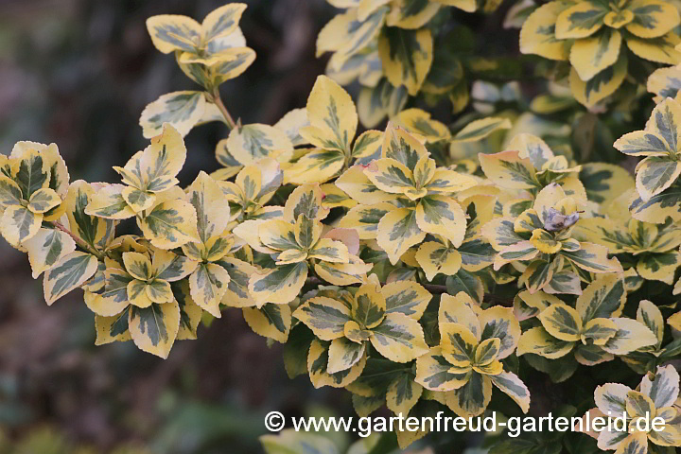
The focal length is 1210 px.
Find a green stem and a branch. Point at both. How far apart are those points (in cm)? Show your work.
Green stem: pixel (78, 240), depth ≈ 41.5 cm
Branch: pixel (430, 288), depth ≈ 45.2 cm
Gap in the image plane ≈ 12.5 cm
Depth gap = 45.2 - 41.5 = 3.7 cm
Total distance = √(gap in the image plane² + depth gap²) = √(12.5² + 3.7²) = 13.0 cm
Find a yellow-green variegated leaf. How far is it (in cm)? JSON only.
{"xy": [330, 116], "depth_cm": 46.9}
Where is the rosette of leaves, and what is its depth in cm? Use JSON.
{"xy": [404, 196], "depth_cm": 42.8}
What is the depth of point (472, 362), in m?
0.420
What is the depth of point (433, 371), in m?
0.420
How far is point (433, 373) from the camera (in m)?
0.420
